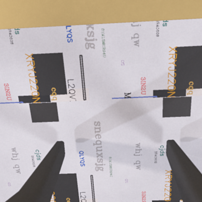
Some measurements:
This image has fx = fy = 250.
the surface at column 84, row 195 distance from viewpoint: 172 mm
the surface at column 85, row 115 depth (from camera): 152 mm
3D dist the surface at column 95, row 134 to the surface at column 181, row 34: 77 mm
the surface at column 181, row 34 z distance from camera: 133 mm
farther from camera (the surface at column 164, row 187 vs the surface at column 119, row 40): the surface at column 164, row 187
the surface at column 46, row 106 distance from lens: 151 mm
